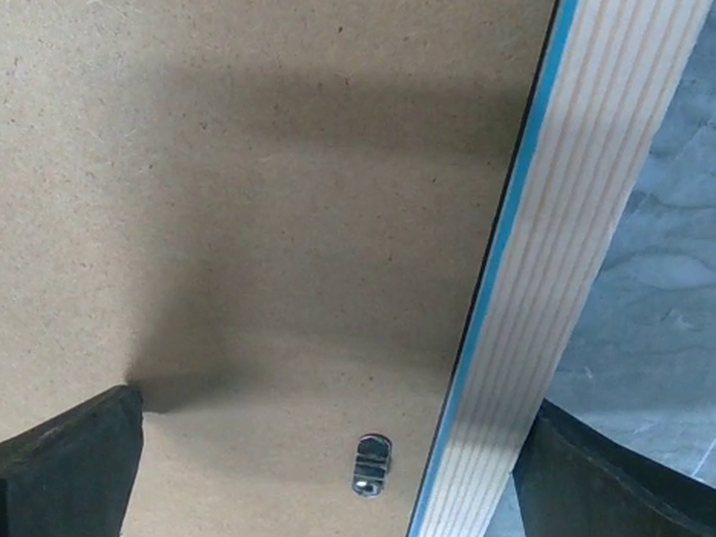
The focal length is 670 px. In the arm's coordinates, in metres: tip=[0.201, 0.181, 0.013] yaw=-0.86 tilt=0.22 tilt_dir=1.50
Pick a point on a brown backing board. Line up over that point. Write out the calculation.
Brown backing board: at (71, 175)
Going straight down, the gripper lands at: (321, 401)
Gap right in the image ≈ -0.044 m
Gap up in the image ≈ 0.053 m
Image right, in the arm's axes = (cos(yaw), sin(yaw)) = (cos(-0.86), sin(-0.86)) = (0.652, -0.758)
Image up, in the arm's axes = (-sin(yaw), cos(yaw)) = (0.758, 0.652)
Move = gap right * image right + gap up * image up = -0.044 * (0.652, -0.758) + 0.053 * (0.758, 0.652) = (0.011, 0.068) m
Goal = tip + move = (0.201, 0.181) + (0.011, 0.068) = (0.212, 0.249) m
Distance to move = sqrt(0.011^2 + 0.068^2) = 0.069 m
Already lined up (within 0.02 m)? 0.069 >= 0.02, so no
